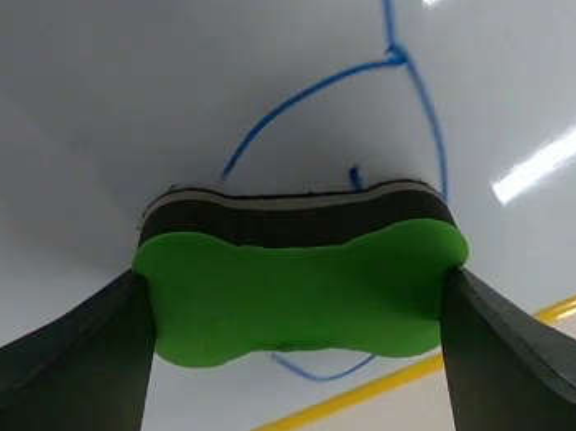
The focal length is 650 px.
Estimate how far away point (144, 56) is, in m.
0.126
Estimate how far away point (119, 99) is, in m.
0.131
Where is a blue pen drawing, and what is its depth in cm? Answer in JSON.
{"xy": [395, 55], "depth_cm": 13.0}
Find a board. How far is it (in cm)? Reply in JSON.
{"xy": [48, 5], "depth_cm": 11.9}
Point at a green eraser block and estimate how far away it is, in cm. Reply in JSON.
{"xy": [311, 272], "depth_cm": 13.7}
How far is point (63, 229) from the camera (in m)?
0.148
